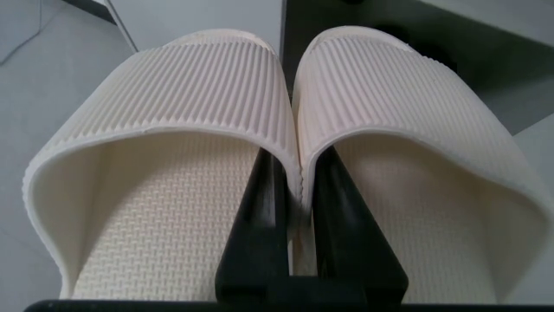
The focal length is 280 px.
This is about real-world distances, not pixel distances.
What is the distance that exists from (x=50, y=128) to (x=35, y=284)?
0.453 m

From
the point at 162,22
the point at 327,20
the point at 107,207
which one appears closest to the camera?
the point at 107,207

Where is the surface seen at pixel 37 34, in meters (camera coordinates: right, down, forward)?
(-0.870, -0.439, 1.030)

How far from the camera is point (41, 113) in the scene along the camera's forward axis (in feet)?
2.968

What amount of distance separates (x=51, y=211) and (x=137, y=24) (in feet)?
1.282

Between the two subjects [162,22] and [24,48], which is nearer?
[162,22]

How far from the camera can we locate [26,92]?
0.935 meters

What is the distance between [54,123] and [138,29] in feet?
2.255

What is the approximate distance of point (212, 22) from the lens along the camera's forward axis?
13.30 inches

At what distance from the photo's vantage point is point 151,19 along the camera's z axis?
0.387 m

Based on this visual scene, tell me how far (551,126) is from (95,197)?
0.341m

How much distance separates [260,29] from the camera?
1.026ft

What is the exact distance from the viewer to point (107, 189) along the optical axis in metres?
0.125

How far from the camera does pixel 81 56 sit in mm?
992

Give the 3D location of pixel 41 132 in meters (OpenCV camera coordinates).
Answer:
(-0.734, -0.069, 0.880)

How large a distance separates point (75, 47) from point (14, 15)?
0.309 m

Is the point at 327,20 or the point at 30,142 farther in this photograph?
the point at 30,142

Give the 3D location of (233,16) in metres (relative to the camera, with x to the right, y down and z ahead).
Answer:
(-0.047, -0.154, 0.314)

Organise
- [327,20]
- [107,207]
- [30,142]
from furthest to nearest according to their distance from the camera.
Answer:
[30,142], [327,20], [107,207]

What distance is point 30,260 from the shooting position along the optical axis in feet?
2.452

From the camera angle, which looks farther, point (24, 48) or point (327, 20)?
point (24, 48)

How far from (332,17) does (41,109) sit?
3.114 ft

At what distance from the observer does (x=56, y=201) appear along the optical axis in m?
0.109
